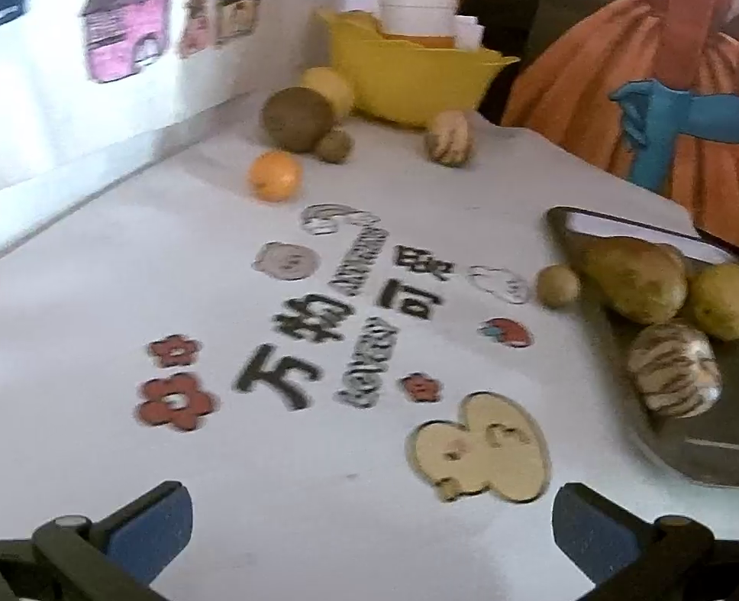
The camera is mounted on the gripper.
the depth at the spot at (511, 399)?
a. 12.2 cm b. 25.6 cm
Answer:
b
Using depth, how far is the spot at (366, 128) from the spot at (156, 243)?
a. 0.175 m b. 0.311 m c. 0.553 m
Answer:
b
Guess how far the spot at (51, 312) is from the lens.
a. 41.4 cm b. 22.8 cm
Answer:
b
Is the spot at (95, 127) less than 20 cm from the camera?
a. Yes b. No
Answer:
b
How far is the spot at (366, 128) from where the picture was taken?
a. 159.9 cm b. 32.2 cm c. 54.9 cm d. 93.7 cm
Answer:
c
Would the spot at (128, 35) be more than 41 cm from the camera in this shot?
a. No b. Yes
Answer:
a
